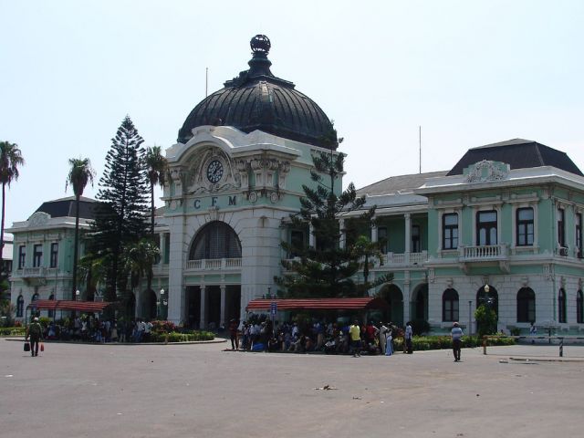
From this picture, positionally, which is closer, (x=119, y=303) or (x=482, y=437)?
(x=482, y=437)

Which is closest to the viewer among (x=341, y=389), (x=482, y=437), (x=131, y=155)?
(x=482, y=437)

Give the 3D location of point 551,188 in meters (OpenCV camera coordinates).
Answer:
(12.70, -1.50, 44.66)

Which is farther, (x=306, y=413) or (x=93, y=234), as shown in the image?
(x=93, y=234)

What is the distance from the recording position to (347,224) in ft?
157

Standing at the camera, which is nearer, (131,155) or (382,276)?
(382,276)

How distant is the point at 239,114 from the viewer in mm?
59625

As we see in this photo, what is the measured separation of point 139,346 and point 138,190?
21722 millimetres

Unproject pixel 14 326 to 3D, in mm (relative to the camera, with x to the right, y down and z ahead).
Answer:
(-20246, 7812, 66500)

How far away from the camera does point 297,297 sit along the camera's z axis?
46125 mm

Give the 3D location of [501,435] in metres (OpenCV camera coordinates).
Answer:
(2.85, 2.95, 12.41)

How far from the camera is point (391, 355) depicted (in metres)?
33.8

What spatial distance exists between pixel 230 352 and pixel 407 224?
18402 millimetres

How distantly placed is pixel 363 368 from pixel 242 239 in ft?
103

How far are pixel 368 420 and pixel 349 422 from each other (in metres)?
0.37

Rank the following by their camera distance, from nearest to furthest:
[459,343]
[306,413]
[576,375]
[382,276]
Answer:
[306,413], [576,375], [459,343], [382,276]

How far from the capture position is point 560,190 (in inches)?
1797

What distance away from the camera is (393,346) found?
36.7m

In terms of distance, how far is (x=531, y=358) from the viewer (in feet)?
99.8

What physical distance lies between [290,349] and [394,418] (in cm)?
2350

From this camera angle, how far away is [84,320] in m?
49.0

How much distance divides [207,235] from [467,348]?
25.6 metres

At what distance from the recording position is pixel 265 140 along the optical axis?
184ft
